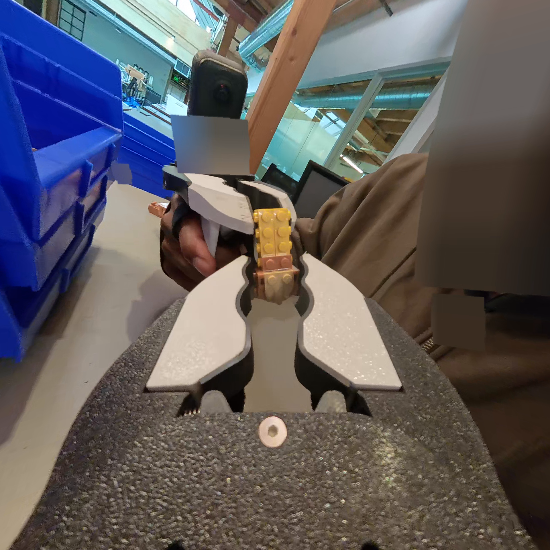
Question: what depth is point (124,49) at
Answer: 4.84 meters.

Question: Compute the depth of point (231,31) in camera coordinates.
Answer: 4.46 meters.

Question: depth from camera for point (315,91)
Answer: 4.32 meters.

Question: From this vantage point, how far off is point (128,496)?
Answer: 0.04 meters.

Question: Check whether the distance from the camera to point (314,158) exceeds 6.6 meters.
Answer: No.

